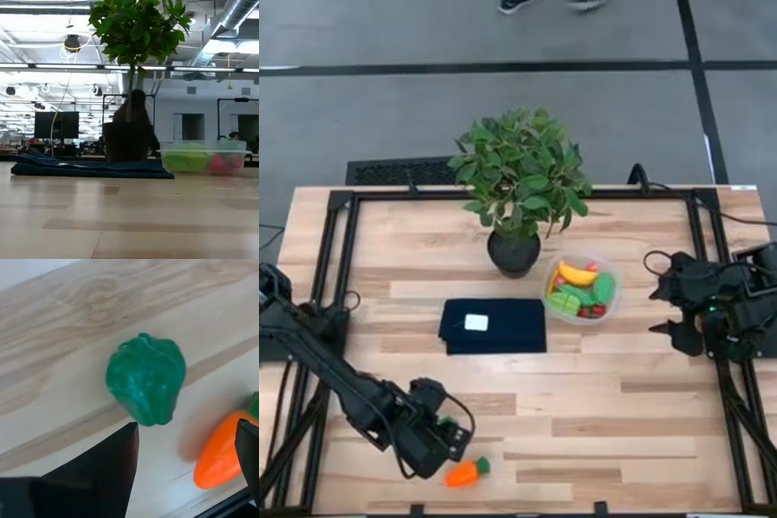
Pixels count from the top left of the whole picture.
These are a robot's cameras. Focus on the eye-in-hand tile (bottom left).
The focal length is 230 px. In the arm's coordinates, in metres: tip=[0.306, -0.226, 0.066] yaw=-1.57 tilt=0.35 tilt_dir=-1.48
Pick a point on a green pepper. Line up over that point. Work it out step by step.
Green pepper: pixel (145, 378)
Where the gripper would land: (162, 407)
Offset right in the picture ~ -0.010 m
Offset up in the picture ~ 0.019 m
Picture right, in the arm's axes = (cos(yaw), sin(yaw)) = (cos(-1.57), sin(-1.57)) = (0.001, -1.000)
Picture up, in the arm's axes = (-sin(yaw), cos(yaw)) = (1.000, 0.001)
Move = offset right * picture right + offset up * picture up = -0.010 * (0.001, -1.000) + 0.019 * (1.000, 0.001) = (0.019, 0.010) m
Target = tip + move = (0.306, -0.226) + (0.019, 0.010) = (0.325, -0.216) m
Distance to move = sqrt(0.019**2 + 0.010**2) = 0.021 m
Lined up to begin with (within 0.02 m)? 0.021 >= 0.02, so no
